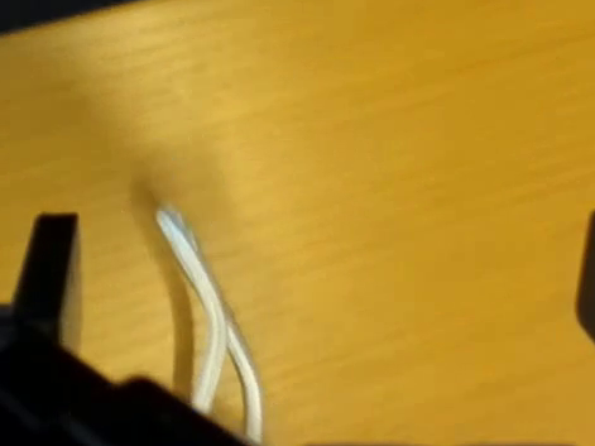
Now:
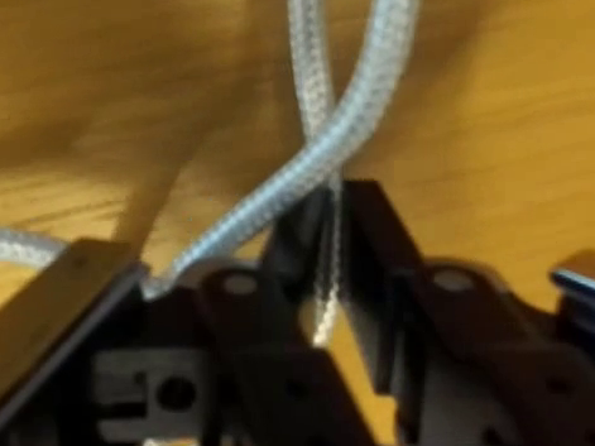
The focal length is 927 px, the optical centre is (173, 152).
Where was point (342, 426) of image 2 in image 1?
on the gripper
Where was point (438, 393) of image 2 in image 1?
on the gripper
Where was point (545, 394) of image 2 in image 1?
on the gripper
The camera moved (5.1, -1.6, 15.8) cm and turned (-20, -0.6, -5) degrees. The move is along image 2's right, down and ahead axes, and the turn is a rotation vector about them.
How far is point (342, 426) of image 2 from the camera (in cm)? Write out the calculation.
Same point in image 1: it moves with the camera, so can't triangulate
Depth by eye ≈ 9.0 cm
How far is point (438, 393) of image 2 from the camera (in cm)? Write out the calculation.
Same point in image 1: it moves with the camera, so can't triangulate
Depth by eye ≈ 11.5 cm
